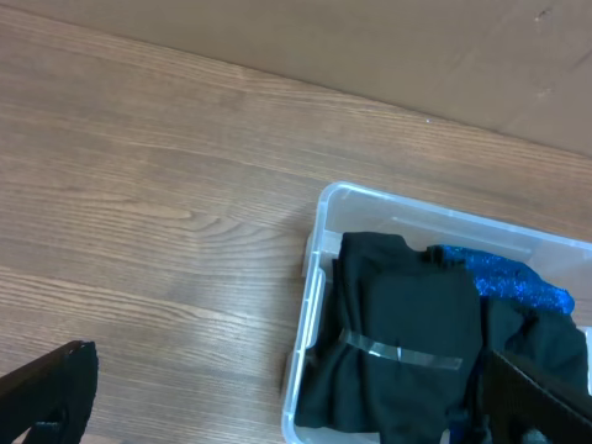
the spot at pixel (215,194)–the spot at pixel (110,350) distance (centimetres): 24
container pixel: (316,267)
distance camera to the cardboard wall near (484,49) (centimetres): 54
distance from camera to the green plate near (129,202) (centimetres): No green plate visible
the spot at pixel (474,25) observed depth (centimetres): 51
